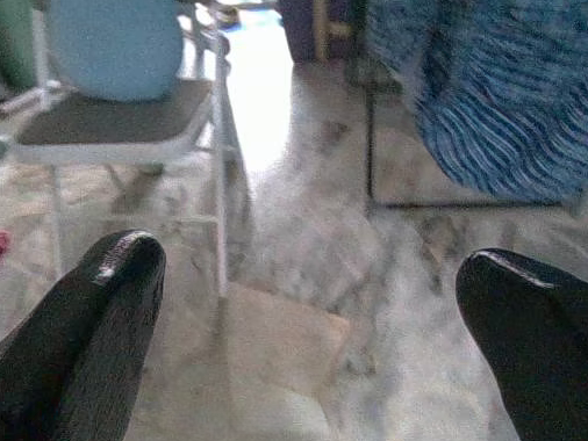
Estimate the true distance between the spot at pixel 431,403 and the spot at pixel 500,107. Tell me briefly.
Roughly 0.553 metres in a straight line.
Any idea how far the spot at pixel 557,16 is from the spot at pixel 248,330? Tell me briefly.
About 0.791 metres.
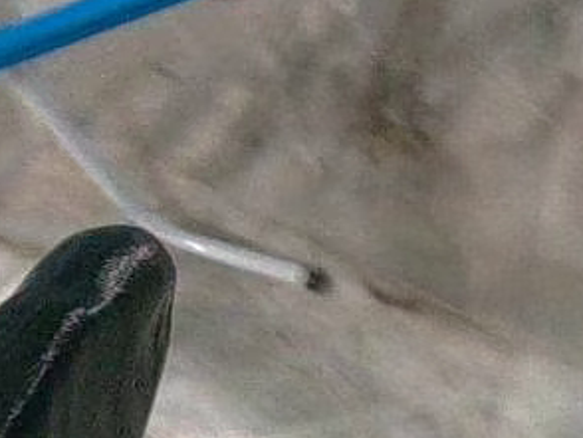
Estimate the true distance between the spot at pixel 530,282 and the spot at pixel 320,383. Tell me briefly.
Roughly 0.269 metres in a straight line.
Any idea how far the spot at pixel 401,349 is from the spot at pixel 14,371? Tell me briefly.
About 0.852 metres.
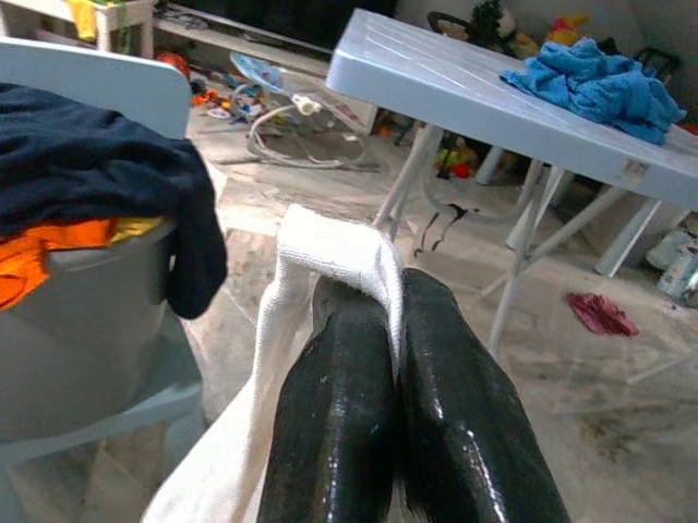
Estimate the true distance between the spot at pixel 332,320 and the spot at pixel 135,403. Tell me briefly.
Roughly 0.636 metres in a straight line.
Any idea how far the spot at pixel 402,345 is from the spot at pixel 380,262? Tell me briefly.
About 0.017 metres.
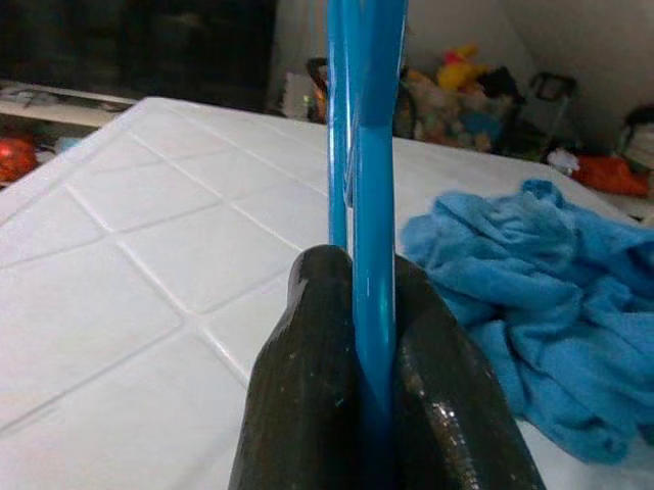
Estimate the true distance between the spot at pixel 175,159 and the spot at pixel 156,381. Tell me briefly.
Roughly 0.327 metres in a straight line.
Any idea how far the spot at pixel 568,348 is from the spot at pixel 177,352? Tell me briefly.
About 0.211 metres.
